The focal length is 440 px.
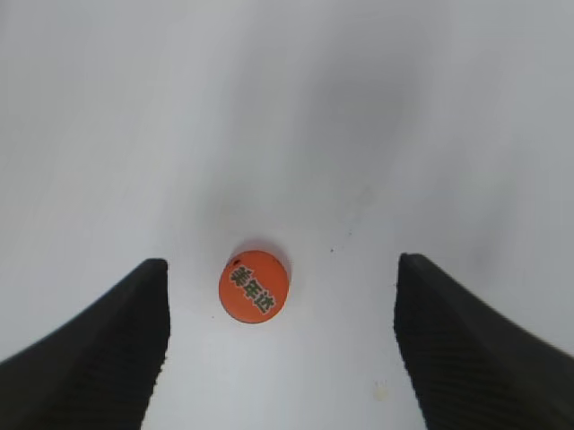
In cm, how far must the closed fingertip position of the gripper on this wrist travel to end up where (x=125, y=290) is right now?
4.3

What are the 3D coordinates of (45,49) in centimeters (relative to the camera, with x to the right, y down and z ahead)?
(-10.1, -6.2, 18.3)

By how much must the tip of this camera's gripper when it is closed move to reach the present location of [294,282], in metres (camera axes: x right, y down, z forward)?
(0.004, 0.011, 0.067)

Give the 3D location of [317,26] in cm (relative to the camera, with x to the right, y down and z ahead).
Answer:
(1.2, -7.1, 18.3)

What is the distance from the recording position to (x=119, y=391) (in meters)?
0.09

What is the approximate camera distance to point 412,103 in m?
0.18

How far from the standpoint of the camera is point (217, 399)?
0.19 metres

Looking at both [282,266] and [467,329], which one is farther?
[282,266]

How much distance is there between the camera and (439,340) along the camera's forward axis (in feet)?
0.30

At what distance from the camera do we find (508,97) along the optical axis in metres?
0.18

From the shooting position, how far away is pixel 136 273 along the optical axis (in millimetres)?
106

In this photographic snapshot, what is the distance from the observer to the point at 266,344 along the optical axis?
189mm

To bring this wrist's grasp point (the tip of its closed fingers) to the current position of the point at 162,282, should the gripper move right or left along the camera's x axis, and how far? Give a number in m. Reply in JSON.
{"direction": "left", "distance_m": 0.031}

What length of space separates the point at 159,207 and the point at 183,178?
16 mm

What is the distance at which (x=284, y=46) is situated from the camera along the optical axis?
183 millimetres

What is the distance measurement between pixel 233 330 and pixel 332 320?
0.139 ft

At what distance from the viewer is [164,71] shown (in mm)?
184

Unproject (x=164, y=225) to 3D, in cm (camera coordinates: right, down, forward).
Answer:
(-5.3, 1.1, 18.7)

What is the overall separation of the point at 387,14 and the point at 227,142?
8.5 cm

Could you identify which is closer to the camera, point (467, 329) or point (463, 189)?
point (467, 329)

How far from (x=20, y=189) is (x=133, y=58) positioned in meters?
0.07

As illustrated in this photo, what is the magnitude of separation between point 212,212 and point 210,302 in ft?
0.13

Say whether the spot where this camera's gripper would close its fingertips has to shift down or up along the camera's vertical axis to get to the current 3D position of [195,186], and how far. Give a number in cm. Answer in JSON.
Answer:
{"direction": "up", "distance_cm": 3.0}

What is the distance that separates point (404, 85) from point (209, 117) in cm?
8.3
